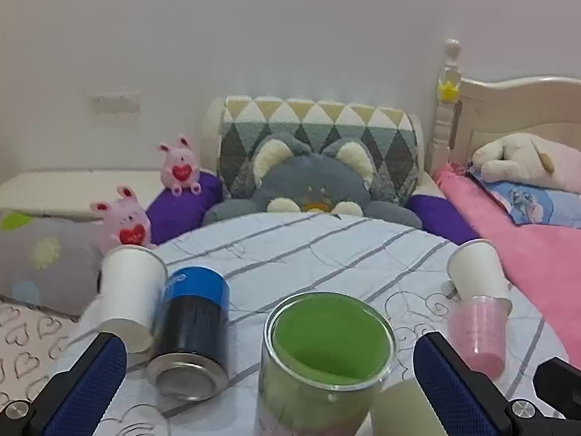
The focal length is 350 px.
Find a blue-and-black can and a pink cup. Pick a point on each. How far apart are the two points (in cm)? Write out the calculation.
Blue-and-black can: pixel (188, 367), depth ~ 23.8 cm
Pink cup: pixel (478, 321), depth ~ 26.9 cm
Difference in the image plane ~ 24.9 cm
Depth difference = 26.9 - 23.8 = 3.1 cm
Distance = sqrt(difference in the image plane**2 + depth difference**2) = sqrt(24.9**2 + 3.1**2) = 25.1 cm
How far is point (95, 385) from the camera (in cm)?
8.8
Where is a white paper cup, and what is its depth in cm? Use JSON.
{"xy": [474, 267], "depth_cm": 34.7}
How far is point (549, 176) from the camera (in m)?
0.930
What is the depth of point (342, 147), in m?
1.019
